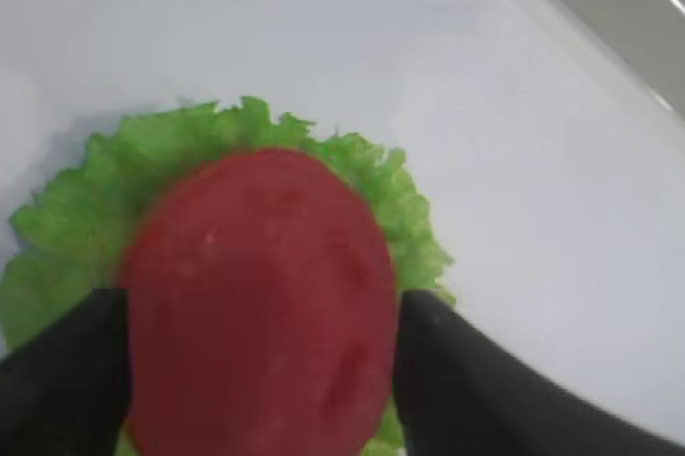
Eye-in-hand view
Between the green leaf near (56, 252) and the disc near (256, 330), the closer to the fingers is the disc.
